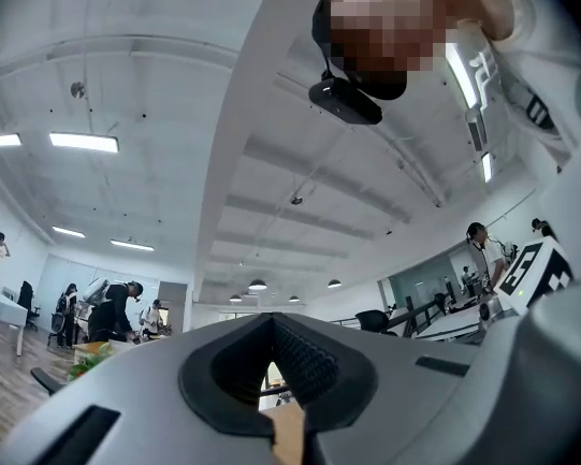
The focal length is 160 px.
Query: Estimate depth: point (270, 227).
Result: Point (270, 227) sits about 14.3 feet away.
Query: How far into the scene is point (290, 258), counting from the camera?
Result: Approximately 20.4 feet.
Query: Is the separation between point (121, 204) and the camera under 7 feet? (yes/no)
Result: No
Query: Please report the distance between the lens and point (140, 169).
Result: That's 7.2 feet.
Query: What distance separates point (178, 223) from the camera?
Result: 12.4 feet, roughly.
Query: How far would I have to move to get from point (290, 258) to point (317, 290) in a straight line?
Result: ~7.0 feet
